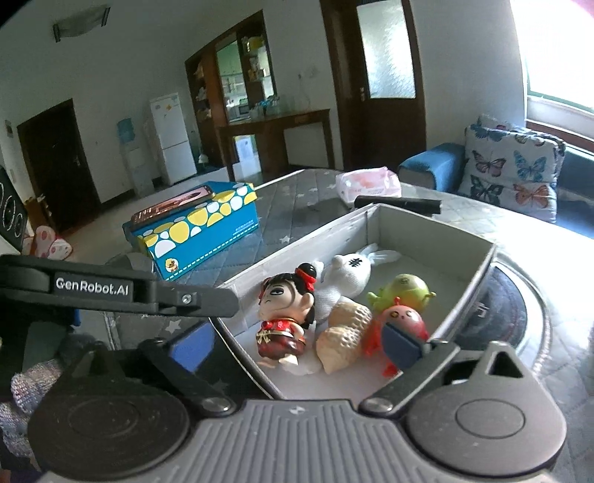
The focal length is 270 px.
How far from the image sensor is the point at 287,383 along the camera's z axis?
23.6cm

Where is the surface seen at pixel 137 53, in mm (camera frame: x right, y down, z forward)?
(-2537, -3227, 2936)

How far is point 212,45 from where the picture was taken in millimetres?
2978

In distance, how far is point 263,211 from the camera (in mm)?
609

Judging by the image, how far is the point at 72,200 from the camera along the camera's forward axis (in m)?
3.220

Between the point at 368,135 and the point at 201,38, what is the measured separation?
3100mm

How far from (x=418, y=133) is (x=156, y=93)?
3.922 meters

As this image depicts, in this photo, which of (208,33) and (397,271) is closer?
(397,271)

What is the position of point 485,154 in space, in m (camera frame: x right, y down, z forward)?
(1.072, -0.578, 1.221)

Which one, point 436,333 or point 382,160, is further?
point 382,160

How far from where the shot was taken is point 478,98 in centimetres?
132.3

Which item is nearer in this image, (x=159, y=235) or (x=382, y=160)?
(x=159, y=235)

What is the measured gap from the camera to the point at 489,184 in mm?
1211

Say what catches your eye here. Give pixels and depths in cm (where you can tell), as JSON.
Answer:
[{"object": "green toy", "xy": [407, 295], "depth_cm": 25.1}, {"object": "black bar", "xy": [397, 204]}, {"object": "tan peanut-shaped toy", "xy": [345, 336], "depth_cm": 23.2}, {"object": "red round toy", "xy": [403, 320]}, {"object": "white plush rabbit", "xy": [347, 275], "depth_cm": 29.5}, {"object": "white cardboard box", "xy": [472, 268]}]

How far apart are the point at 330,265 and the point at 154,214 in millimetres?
322

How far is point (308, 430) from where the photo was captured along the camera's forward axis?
0.048m

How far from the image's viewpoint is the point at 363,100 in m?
2.277

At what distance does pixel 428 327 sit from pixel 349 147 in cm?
246.4
